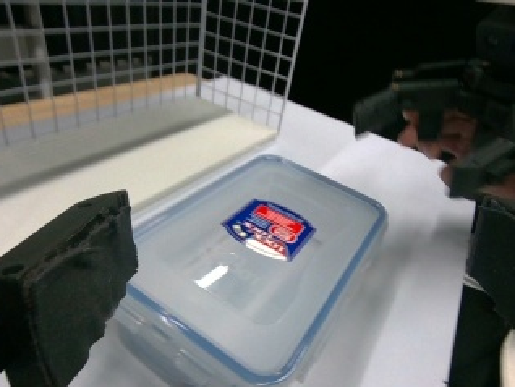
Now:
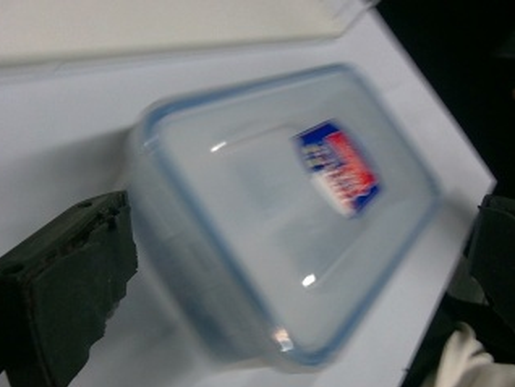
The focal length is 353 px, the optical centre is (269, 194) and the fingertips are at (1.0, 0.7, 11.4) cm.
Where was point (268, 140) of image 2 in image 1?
[203, 232]
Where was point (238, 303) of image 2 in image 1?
[204, 357]
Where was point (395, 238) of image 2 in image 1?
[343, 259]
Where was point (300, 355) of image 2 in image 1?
[269, 378]
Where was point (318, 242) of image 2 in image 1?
[262, 288]
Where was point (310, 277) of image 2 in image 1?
[261, 316]
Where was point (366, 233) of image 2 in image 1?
[311, 265]
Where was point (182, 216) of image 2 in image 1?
[142, 310]
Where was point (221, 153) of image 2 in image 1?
[164, 257]
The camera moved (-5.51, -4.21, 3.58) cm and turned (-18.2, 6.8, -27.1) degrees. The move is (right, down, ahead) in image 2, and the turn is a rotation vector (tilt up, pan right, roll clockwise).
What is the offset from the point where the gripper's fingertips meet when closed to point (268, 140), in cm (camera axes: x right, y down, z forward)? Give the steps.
In image 1: (203, 232)
Lens distortion: small
With the camera's turn undone = (203, 232) rotated by (18.2, -6.8, 27.1) degrees = (173, 75)
Disparity in x = 173 − 268 = -95 px
Pixels from centre = 173 − 269 = -96 px
Depth = (focal length × move right − pixels from centre × move ahead) / disparity = (353 × (-5.51) − (-96) × 3.58) / (-95) = (-1945.03 − (-343.68)) / (-95) = -1601.35 / (-95) = 16.9 cm
Right of the camera = (x − centre x) × depth / focal length = (268 − 269) × 16.9 / 353 = 0.0 cm
Down from the camera = (y − centre y) × depth / focal length = (140 − 194) × 16.9 / 353 = -2.6 cm
From the fingertips = (right, down, depth) − fingertips = (0.0, -2.6, 16.9) − (1.0, 0.7, 11.4) = (-1.0, -3.3, 5.5) cm
Between the fingers? no
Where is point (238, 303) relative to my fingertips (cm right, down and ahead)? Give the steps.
In image 1: (204, 357)
Lens distortion: small
With the camera's turn undone = (204, 357) rotated by (18.2, -6.8, 27.1) degrees = (127, 188)
Disparity in y = 188 − 303 = -115 px
Pixels from centre = 188 − 194 = -6 px
Depth = (focal length × move down − pixels from centre × move ahead) / disparity = (353 × (-4.21) − (-6) × 3.58) / (-115) = (-1486.13 − (-21.48)) / (-115) = -1464.65 / (-115) = 12.7 cm
Right of the camera = (x − centre x) × depth / focal length = (238 − 269) × 12.7 / 353 = -1.1 cm
Down from the camera = (y − centre y) × depth / focal length = (303 − 194) × 12.7 / 353 = 3.9 cm
From the fingertips = (right, down, depth) − fingertips = (-1.1, 3.9, 12.7) − (1.0, 0.7, 11.4) = (-2.1, 3.2, 1.3) cm
Between the fingers? no
